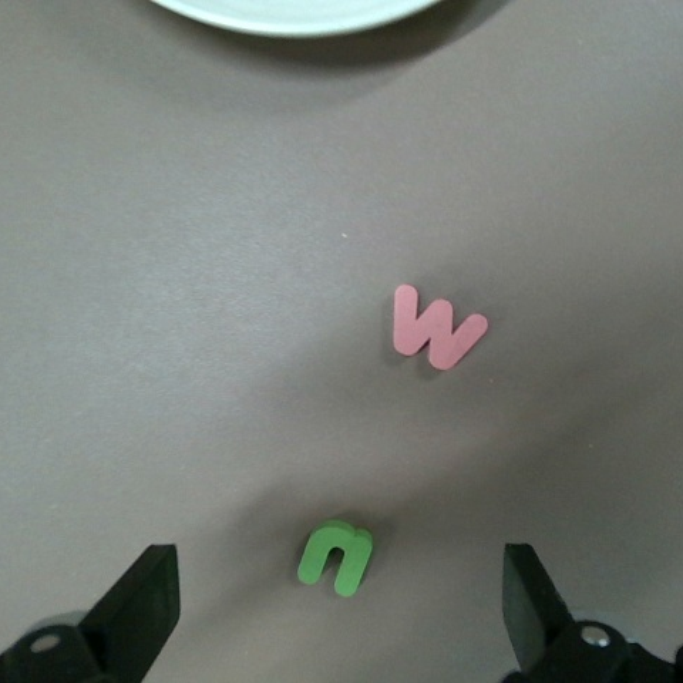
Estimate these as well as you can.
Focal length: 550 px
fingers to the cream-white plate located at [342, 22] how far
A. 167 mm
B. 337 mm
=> A
